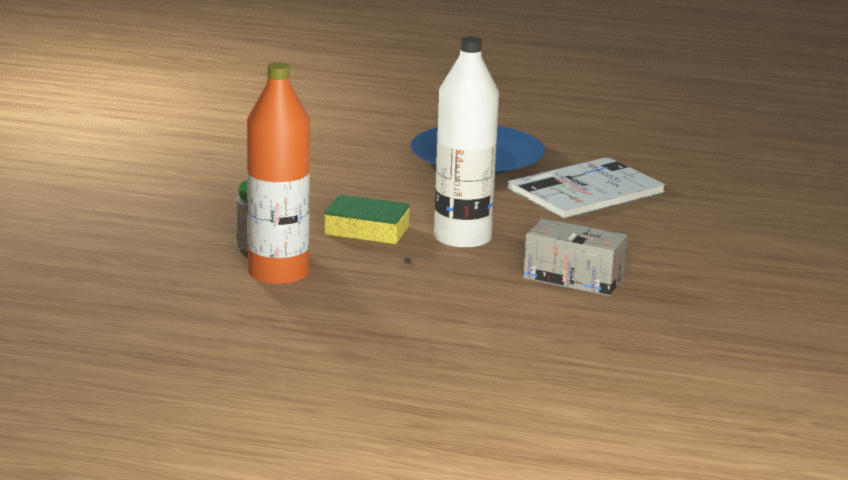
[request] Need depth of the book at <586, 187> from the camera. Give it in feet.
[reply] 9.8 ft
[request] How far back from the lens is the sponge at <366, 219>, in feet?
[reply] 9.1 ft
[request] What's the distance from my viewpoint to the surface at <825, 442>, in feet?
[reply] 7.5 ft
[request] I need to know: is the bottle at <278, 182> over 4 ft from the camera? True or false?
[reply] true
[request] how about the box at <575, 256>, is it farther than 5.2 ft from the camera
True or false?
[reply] true
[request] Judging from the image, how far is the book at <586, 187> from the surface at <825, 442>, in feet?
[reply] 2.7 ft
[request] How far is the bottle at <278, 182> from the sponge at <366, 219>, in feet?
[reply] 0.8 ft
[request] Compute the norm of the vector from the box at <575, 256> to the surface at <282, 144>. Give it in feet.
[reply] 1.5 ft
